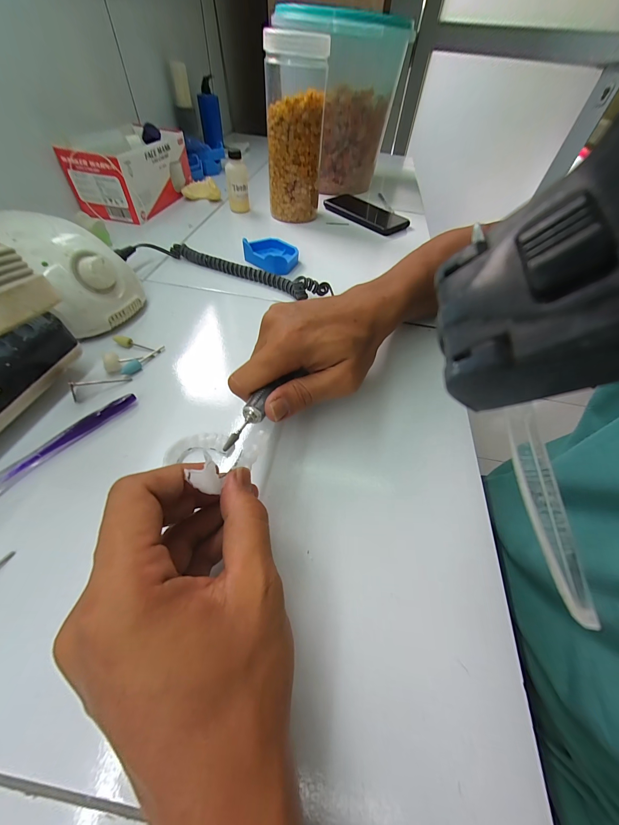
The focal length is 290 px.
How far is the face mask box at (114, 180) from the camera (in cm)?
50.8
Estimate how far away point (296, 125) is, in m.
0.43
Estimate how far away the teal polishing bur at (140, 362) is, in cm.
28.7
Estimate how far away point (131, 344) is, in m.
0.29
